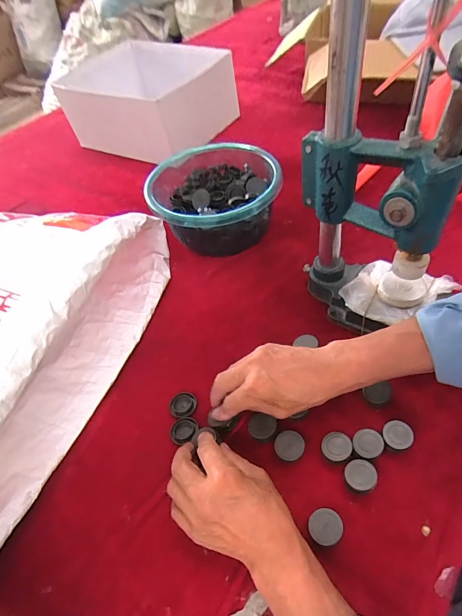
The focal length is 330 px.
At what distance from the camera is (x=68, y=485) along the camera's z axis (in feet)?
1.163

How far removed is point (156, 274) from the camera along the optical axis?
542mm

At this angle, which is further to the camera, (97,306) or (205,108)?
(205,108)

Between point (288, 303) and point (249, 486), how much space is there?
0.286 metres

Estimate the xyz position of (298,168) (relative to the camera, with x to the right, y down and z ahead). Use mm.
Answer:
(139, -256, 684)

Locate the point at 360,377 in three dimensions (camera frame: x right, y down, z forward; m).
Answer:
(0.130, 0.071, 0.305)

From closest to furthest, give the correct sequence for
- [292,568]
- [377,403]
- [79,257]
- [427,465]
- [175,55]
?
[292,568] → [427,465] → [377,403] → [79,257] → [175,55]

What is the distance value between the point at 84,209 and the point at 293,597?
30.30 inches

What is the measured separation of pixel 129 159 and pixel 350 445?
817mm

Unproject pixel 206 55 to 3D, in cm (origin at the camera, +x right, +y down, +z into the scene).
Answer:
(-4.0, -55.4, 89.8)

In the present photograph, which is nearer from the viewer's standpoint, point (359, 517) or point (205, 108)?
point (359, 517)

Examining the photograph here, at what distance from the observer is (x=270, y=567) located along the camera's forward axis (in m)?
0.236

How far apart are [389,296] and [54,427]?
43.4 centimetres

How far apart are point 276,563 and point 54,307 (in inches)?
13.66

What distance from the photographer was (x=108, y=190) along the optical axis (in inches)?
30.98

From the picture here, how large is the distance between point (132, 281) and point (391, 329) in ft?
1.292

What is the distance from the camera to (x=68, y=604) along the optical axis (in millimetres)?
282

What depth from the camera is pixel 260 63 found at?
1157mm

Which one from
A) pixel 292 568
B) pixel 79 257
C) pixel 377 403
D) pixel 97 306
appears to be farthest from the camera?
pixel 97 306

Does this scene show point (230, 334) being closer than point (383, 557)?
No

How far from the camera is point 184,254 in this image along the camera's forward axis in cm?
60.2

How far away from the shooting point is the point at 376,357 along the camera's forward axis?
1.002ft

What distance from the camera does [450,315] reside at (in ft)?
0.972
